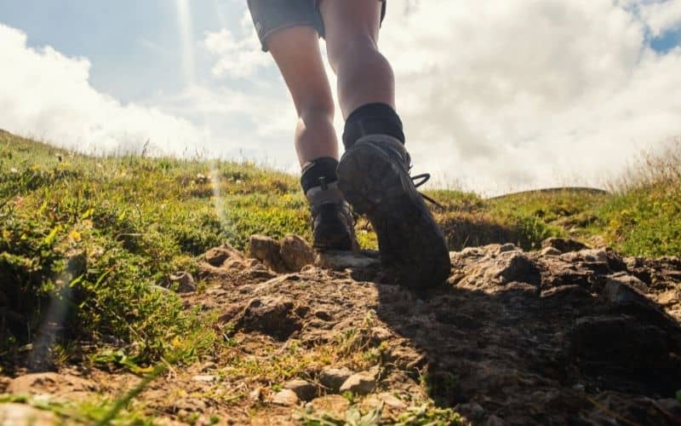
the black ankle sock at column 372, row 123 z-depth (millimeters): 1102
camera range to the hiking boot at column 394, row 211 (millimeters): 990
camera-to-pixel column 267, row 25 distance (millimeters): 1397
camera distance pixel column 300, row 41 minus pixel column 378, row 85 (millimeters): 268
